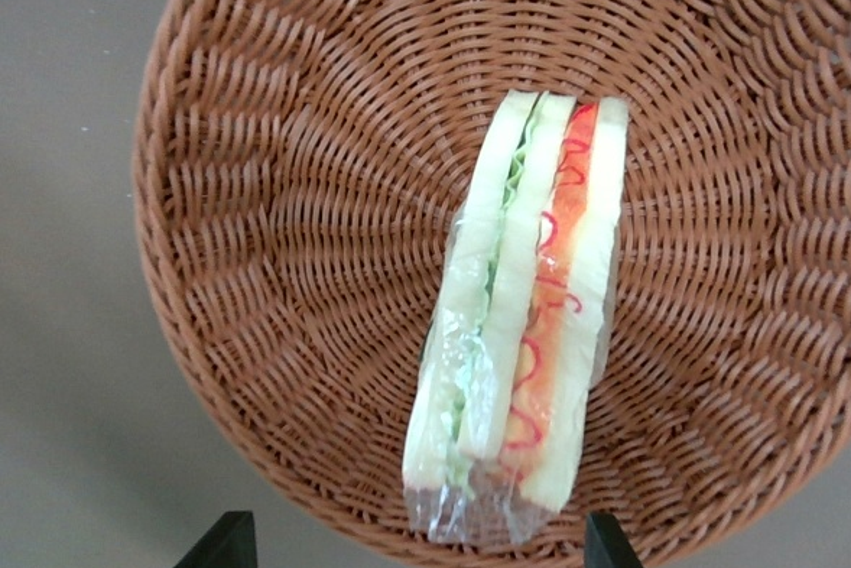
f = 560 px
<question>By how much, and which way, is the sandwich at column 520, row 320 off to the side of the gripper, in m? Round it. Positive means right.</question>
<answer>+0.03</answer>
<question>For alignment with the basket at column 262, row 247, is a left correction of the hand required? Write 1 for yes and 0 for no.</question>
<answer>1</answer>
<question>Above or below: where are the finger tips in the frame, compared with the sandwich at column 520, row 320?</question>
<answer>below</answer>
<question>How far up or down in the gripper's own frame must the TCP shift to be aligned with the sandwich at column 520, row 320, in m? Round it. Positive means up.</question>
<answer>+0.06</answer>
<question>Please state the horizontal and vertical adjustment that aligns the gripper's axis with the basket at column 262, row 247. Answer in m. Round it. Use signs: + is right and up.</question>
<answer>(-0.08, +0.08)</answer>
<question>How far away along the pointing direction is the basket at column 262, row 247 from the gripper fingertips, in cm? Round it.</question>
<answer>11</answer>
